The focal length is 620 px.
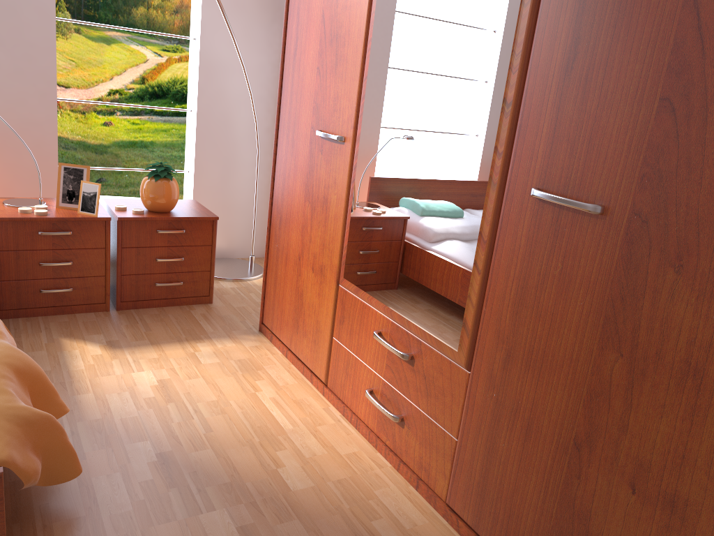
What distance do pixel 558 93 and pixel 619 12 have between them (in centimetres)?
18

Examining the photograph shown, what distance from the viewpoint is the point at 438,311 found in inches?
64.1

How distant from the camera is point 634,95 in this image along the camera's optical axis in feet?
3.68

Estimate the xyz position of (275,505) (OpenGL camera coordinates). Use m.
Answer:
(-0.22, -0.62, -1.63)

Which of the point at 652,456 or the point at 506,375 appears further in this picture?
the point at 506,375

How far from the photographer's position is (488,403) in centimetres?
149

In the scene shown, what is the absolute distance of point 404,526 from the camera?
5.27 feet

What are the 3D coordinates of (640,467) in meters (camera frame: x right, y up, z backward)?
(0.52, -0.37, -1.14)

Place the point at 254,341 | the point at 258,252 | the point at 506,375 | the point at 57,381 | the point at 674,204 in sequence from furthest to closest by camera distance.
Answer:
the point at 258,252
the point at 254,341
the point at 57,381
the point at 506,375
the point at 674,204

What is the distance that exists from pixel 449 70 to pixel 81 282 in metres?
1.85

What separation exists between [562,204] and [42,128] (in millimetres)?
2669

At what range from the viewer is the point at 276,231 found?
8.25 ft

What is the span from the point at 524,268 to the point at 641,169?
34 centimetres

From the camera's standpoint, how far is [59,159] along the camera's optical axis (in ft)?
16.1

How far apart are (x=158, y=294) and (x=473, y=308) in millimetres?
1763

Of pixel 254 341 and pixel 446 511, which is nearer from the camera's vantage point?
pixel 446 511

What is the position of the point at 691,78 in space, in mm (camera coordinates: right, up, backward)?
(558, 316, -1031)

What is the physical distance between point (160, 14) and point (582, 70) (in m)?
4.39

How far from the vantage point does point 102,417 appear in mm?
1922

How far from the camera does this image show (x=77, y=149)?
4.92 metres

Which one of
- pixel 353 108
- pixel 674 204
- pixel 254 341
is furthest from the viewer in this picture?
pixel 254 341

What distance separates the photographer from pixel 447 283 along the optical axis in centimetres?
159

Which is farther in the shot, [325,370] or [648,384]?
[325,370]
